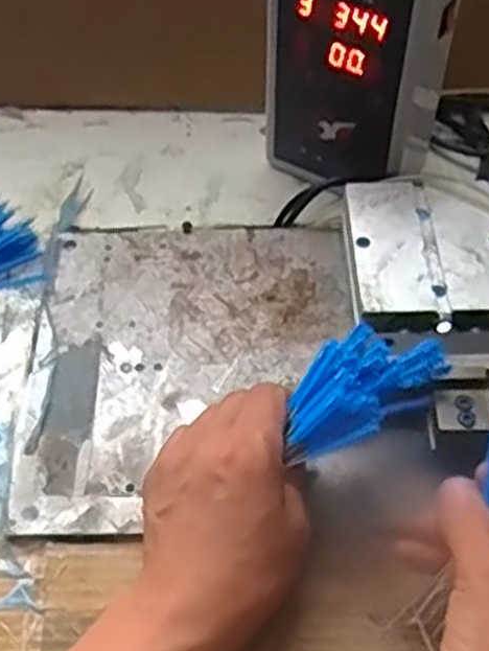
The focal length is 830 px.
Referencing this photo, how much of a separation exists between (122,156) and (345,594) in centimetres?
38.7

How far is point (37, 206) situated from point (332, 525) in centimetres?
32.2

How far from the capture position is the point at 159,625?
1.198ft

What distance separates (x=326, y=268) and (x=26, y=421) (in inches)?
8.68

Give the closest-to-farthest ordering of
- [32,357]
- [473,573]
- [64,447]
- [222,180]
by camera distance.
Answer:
[473,573]
[64,447]
[32,357]
[222,180]

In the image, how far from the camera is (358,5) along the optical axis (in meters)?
0.505

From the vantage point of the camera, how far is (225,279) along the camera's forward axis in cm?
55.5

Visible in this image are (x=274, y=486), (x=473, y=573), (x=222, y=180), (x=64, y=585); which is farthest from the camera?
(x=222, y=180)

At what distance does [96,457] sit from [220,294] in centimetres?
14.0

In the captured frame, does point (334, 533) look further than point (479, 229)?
No

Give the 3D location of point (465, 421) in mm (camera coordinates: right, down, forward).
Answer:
(116, 51, 438)

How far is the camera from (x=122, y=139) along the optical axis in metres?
0.671

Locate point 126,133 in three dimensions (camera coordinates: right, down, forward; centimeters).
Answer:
(-9.6, -15.7, 67.6)

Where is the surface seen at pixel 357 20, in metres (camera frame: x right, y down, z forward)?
(0.069, -0.186, 0.510)

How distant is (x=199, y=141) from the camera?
0.663m

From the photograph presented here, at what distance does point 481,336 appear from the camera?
1.564ft

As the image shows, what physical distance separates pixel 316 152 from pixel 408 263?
139 millimetres

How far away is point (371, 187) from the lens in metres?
0.553

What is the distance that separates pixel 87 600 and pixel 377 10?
375mm

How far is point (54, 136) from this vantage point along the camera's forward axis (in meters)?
0.668

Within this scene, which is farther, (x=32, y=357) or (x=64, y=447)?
(x=32, y=357)

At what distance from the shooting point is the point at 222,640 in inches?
14.34

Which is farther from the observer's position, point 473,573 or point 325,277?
point 325,277
